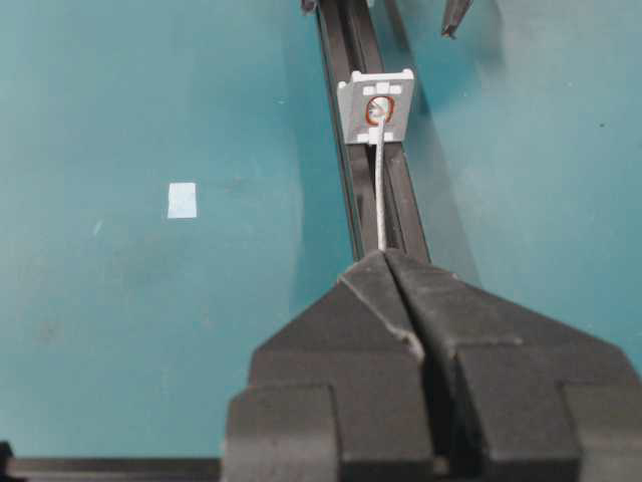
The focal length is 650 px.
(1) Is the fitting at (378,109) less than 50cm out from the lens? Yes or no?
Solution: yes
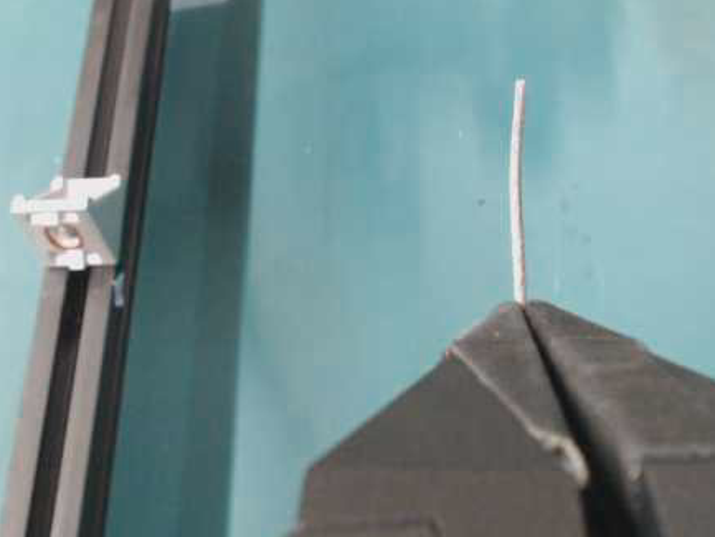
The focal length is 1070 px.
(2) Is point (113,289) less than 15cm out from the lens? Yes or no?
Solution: no
